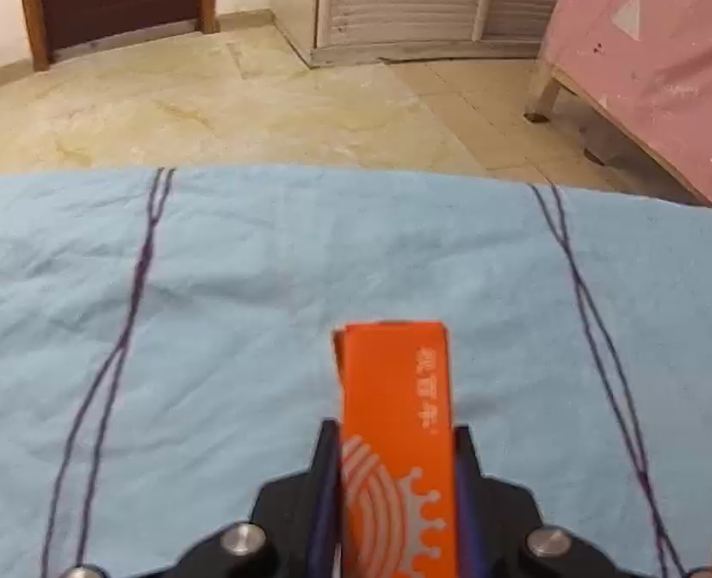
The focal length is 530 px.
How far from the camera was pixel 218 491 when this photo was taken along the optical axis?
162 millimetres

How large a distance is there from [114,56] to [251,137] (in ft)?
3.473

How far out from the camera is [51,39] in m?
1.980

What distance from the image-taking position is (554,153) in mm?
1738

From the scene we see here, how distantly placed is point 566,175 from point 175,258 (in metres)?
1.660

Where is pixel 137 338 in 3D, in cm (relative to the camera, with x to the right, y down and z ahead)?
(-8.8, 1.9, 20.0)

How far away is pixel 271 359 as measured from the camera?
0.653ft

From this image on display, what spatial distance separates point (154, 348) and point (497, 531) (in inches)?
6.20

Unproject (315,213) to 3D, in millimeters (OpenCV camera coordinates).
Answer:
(-20, -36, 255)

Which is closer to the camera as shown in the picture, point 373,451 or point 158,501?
point 373,451

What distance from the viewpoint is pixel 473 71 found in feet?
7.006

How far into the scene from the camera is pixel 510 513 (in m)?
0.084

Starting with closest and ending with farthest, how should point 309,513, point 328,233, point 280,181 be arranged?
1. point 309,513
2. point 328,233
3. point 280,181

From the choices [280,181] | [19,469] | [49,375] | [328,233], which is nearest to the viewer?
[19,469]

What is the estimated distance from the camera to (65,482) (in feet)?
0.511

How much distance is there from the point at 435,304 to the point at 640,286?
112mm

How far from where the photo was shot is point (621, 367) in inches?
8.20

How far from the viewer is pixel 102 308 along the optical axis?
20.6cm

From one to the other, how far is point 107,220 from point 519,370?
0.204 m

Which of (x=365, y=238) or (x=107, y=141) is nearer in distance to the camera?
(x=365, y=238)

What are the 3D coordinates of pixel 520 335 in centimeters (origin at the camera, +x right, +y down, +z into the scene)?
(6.9, 1.9, 21.6)

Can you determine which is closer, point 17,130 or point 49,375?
point 49,375

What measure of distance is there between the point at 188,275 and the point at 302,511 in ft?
0.510
